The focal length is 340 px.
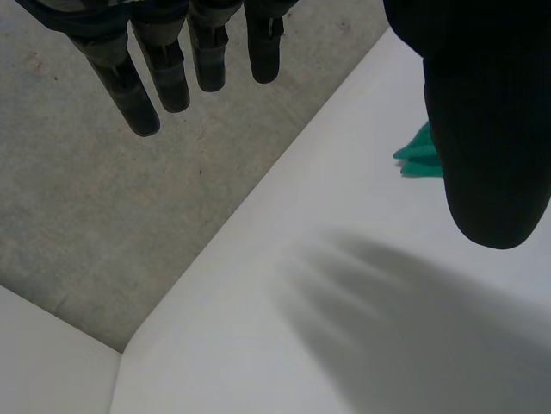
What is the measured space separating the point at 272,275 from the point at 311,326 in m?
0.11

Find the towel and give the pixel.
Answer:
[419, 155]

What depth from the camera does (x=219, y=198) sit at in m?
0.66

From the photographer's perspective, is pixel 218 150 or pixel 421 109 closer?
pixel 421 109

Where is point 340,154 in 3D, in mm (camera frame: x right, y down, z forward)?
(88, -76, 465)

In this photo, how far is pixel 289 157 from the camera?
0.64 m

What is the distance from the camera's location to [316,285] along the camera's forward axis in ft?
1.04

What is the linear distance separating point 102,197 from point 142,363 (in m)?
0.29

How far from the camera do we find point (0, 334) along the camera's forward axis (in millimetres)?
474

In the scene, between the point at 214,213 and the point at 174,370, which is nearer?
the point at 174,370

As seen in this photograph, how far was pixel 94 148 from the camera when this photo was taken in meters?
0.58

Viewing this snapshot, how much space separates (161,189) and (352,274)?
17.42 inches

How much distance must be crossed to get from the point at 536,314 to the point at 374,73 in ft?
1.67

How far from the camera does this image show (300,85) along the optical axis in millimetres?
679

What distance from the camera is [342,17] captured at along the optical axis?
68.7 centimetres

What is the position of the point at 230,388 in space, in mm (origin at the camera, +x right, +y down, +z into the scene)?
(-43, 168, 317)

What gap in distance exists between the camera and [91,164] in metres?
0.58

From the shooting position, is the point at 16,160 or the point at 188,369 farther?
the point at 16,160
